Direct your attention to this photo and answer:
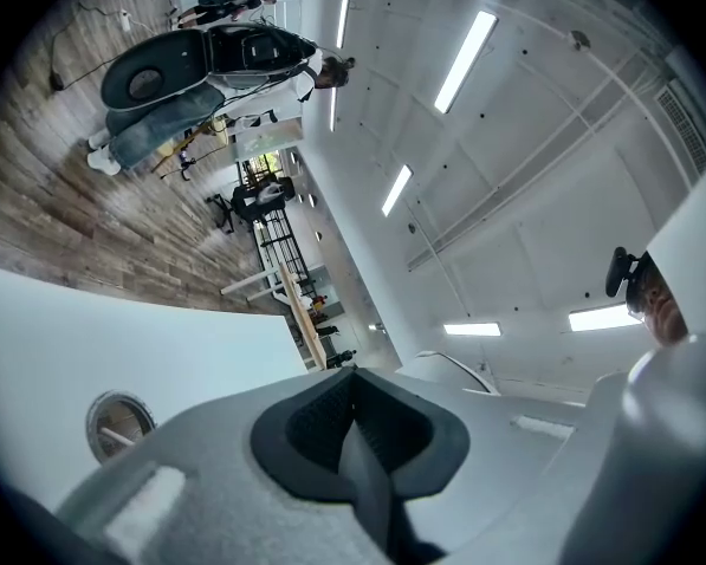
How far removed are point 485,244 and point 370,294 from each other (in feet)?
8.318

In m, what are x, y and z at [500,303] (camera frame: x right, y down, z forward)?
(2.205, 0.310, 2.220)

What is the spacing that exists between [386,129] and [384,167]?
87.8 cm

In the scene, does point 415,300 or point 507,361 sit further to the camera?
point 415,300

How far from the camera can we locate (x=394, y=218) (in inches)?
163.72

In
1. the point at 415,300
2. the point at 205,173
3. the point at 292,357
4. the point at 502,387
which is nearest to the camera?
the point at 292,357

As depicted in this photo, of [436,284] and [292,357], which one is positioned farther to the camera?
[436,284]

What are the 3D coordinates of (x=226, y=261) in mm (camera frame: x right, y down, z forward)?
(-1551, -254, 1910)

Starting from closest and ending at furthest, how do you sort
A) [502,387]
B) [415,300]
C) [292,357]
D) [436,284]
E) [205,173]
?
[292,357]
[205,173]
[502,387]
[436,284]
[415,300]

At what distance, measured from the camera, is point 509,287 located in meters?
2.036

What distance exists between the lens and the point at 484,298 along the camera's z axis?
2512 millimetres

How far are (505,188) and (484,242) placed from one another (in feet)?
2.788

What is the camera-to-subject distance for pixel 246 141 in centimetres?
423.1

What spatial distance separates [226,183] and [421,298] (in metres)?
5.002

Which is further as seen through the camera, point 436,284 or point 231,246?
point 436,284

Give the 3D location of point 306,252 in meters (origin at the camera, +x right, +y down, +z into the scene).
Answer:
(-1.562, -1.027, 5.889)

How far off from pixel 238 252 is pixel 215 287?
3.973 feet

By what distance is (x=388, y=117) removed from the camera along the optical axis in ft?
9.538

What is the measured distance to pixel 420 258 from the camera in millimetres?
3743

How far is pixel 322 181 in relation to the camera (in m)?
4.550

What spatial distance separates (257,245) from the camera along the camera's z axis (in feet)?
12.956

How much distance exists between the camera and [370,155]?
4.111 metres

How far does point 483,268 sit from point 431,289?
1464 millimetres
